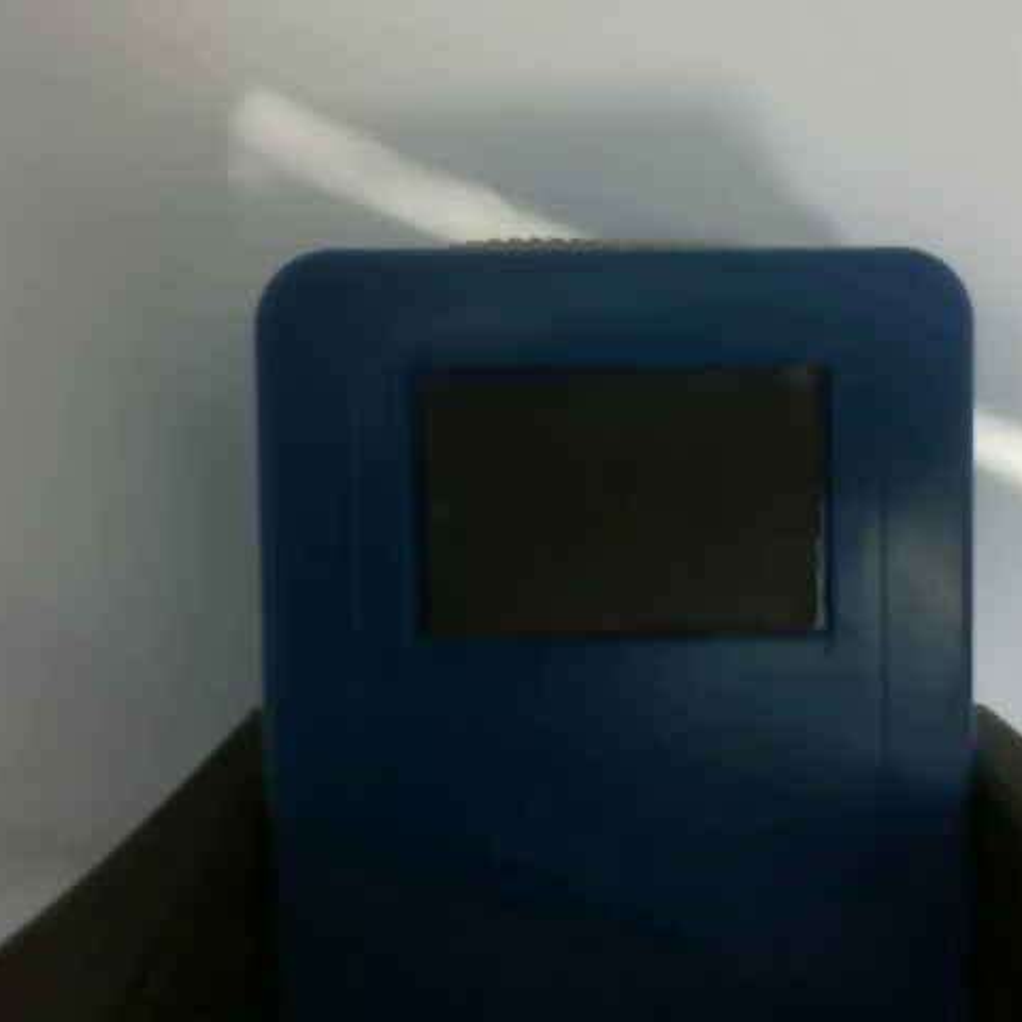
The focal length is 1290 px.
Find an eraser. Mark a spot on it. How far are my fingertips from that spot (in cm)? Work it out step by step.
Where the fingertips would meet: pixel (599, 835), depth ≈ 12.0 cm
Eraser: pixel (614, 639), depth ≈ 9.4 cm
Ahead = object depth - fingertip depth = 9.4 - 12.0 = -2.6 cm
Right of the fingertips ≈ 0.1 cm
Down from the fingertips ≈ -2.1 cm
Total distance = √(ahead² + right² + down²) = √((-2.6)² + 0.1² + (-2.1)²) = 3.3 cm
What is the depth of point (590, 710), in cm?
9.5
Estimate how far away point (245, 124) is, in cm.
14.4
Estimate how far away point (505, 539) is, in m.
0.092
